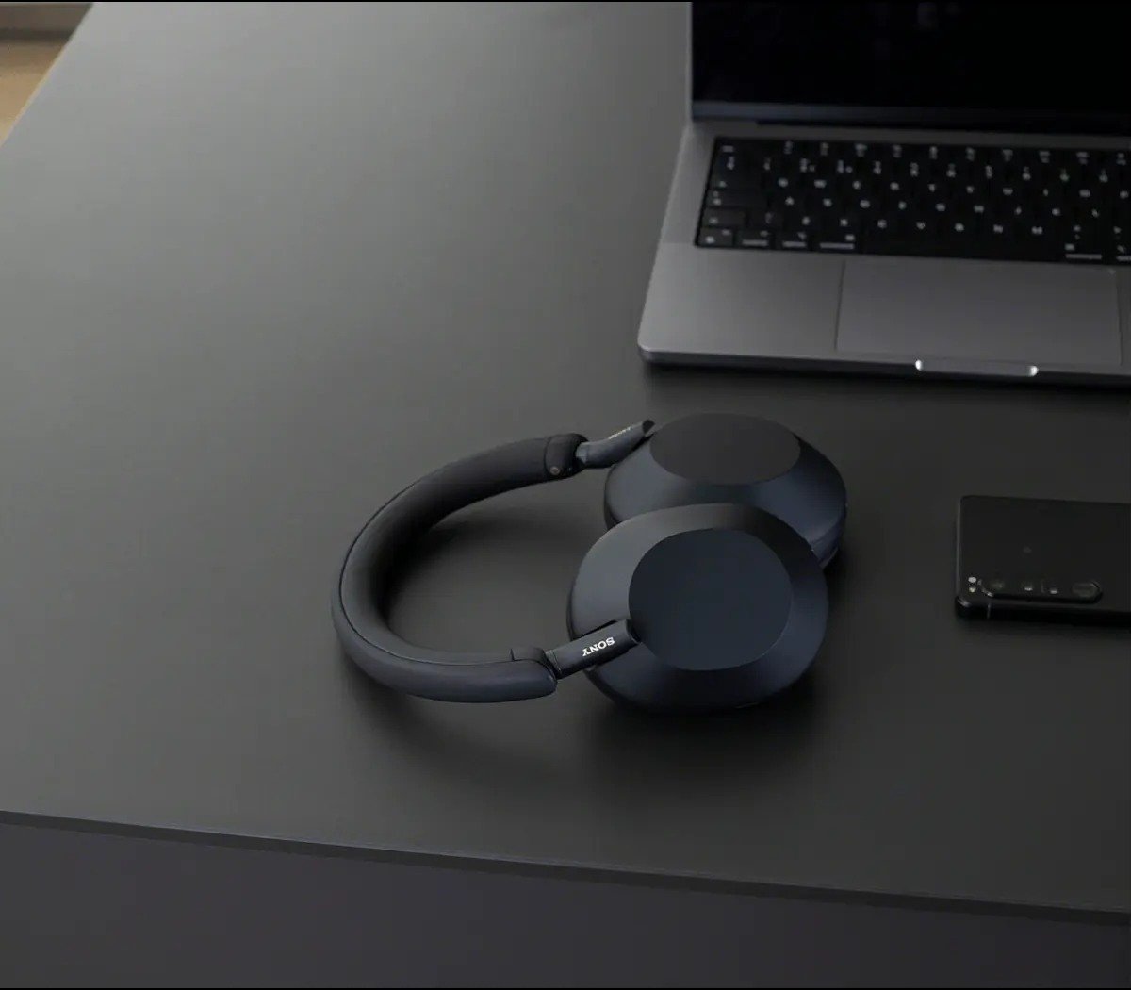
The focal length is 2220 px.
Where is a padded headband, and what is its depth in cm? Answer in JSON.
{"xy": [417, 520], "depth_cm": 89.5}
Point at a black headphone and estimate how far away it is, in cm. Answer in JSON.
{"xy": [640, 582], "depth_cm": 81.3}
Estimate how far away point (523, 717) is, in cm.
83.9
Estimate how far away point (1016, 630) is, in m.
0.858
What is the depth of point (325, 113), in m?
1.169
